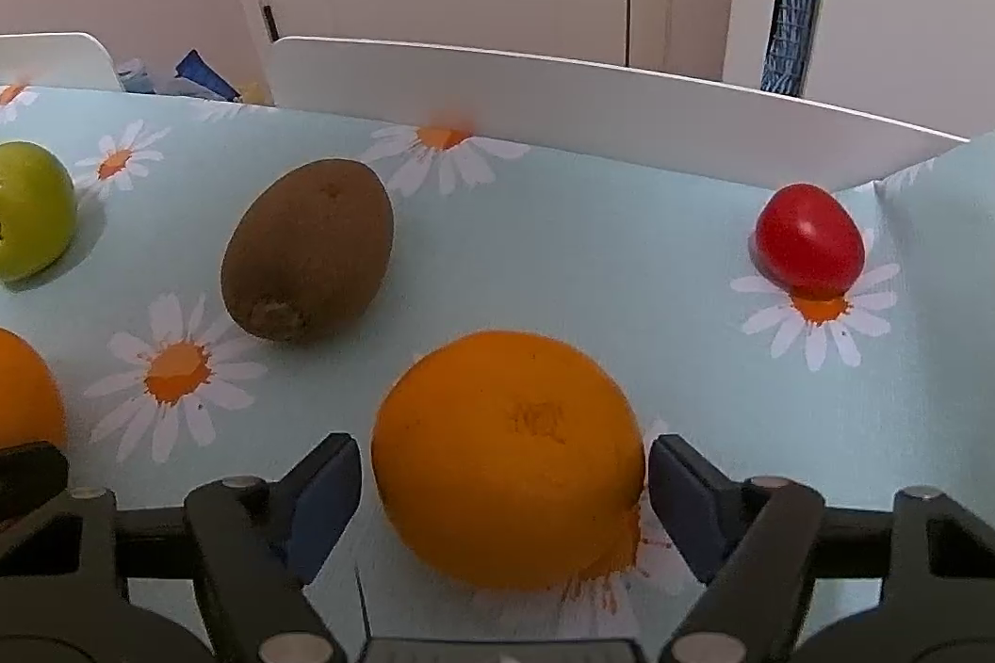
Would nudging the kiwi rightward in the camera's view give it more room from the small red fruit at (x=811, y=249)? No
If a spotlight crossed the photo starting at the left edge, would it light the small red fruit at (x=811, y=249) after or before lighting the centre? After
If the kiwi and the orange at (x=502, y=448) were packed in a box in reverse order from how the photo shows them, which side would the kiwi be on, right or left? Right
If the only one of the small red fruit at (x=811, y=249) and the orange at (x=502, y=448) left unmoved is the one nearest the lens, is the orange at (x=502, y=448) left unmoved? Yes
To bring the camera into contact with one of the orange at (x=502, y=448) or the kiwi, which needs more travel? The kiwi
